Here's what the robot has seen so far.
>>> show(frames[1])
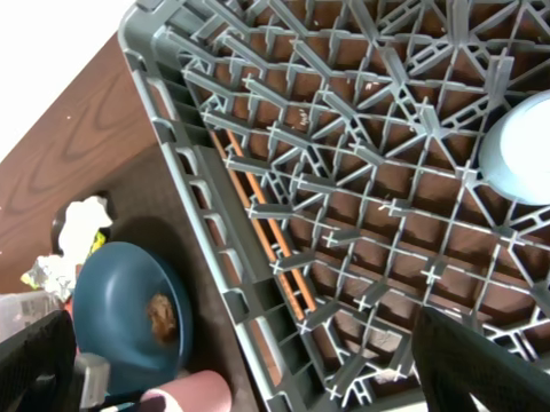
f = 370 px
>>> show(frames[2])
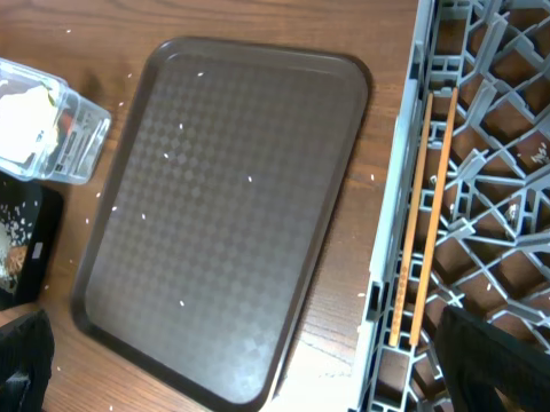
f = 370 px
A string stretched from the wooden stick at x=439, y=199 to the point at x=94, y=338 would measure 440 mm.
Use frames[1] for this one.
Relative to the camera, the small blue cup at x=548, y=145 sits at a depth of 221 mm.
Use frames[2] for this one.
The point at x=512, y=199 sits 338 mm from the camera.
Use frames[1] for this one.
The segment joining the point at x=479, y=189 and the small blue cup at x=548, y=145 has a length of 101 mm.
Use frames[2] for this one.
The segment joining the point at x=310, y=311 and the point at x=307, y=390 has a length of 79 mm.
